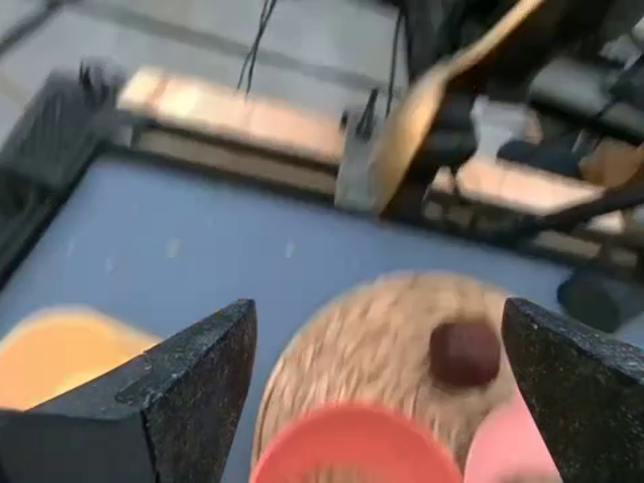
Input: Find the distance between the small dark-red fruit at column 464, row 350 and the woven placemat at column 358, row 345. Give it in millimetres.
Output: ~106 millimetres
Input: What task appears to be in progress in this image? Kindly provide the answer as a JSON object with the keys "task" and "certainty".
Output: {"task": "manipulating tabletop items with a gripper, possibly picking up or arranging them", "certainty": "low"}
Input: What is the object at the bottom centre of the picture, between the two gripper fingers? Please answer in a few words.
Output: A round red dish
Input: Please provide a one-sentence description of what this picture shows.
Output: A blurry view between two dark gripper fingers shows a blue surface bearing a round tan mat, a red dish, a pink item, a small dark-red object and a yellow-orange item, with equipment and cables in the background.
